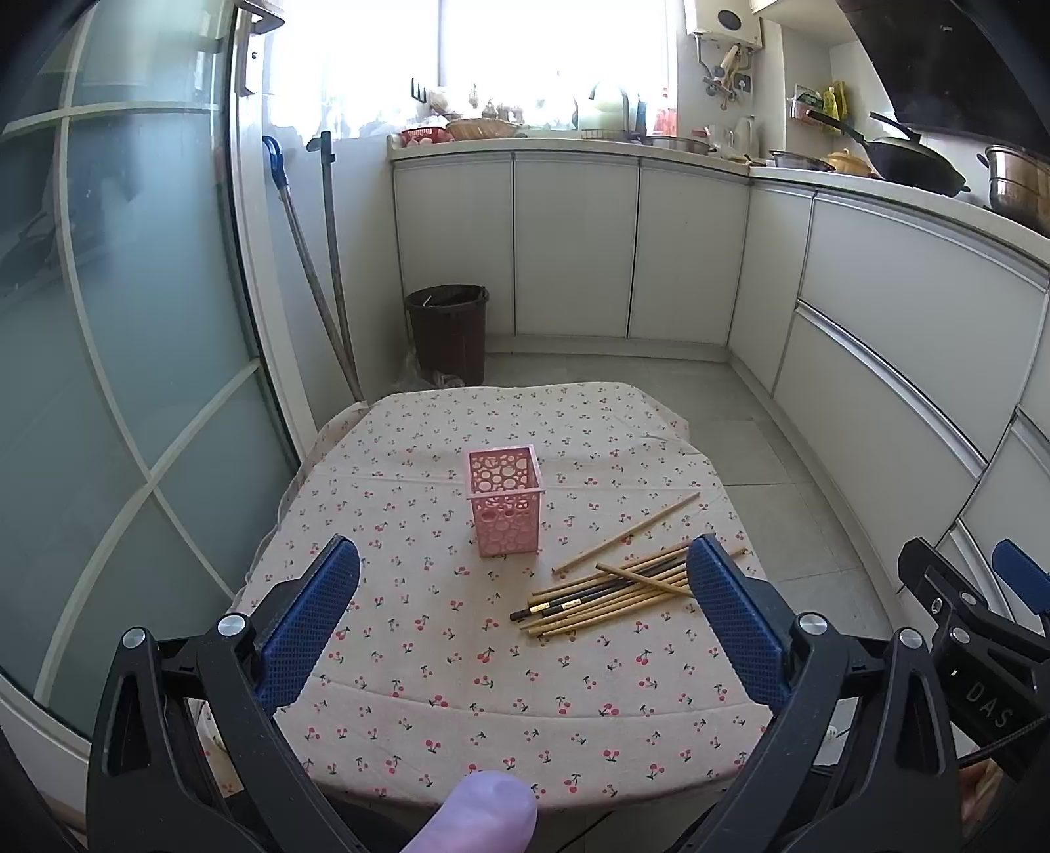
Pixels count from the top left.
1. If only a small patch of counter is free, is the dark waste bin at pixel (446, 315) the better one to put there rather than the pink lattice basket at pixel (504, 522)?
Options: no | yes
no
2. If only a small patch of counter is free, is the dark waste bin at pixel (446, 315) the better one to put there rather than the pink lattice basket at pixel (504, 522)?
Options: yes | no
no
